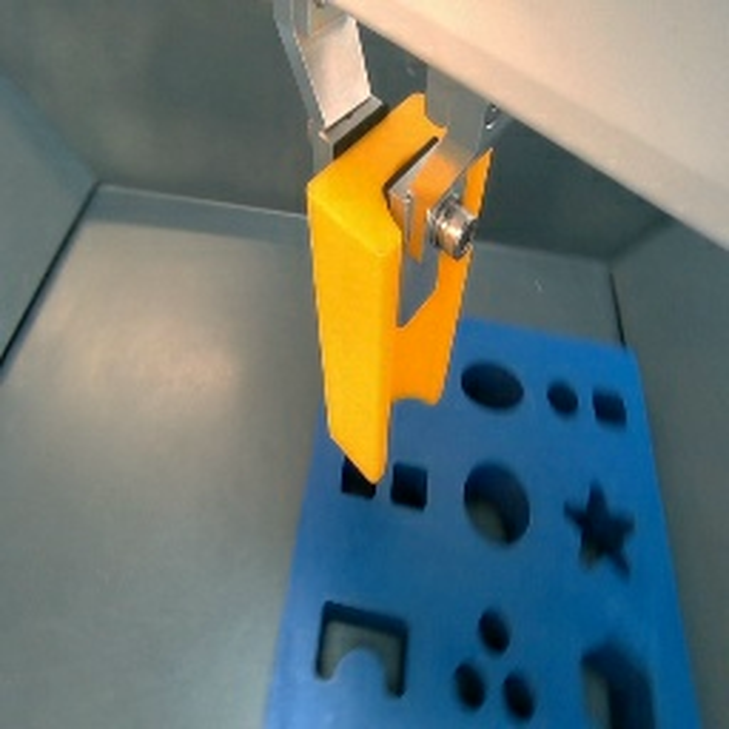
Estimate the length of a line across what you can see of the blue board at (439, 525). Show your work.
Actual span ≈ 23.1 cm
Edges: (300, 525), (664, 525)
Span in pixels = 664 − 300 = 364 px
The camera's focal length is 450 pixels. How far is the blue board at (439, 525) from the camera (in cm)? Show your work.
Distance from the camera = focal length × actual span / span in pixels = 450 × 23.1 / 364 = 28.6 cm
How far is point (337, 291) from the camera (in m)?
0.131
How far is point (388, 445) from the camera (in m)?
0.299
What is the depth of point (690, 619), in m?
0.297
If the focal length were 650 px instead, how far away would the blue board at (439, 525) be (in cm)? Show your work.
Distance from the camera = focal length × actual span / span in pixels = 650 × 23.1 / 364 = 41.3 cm
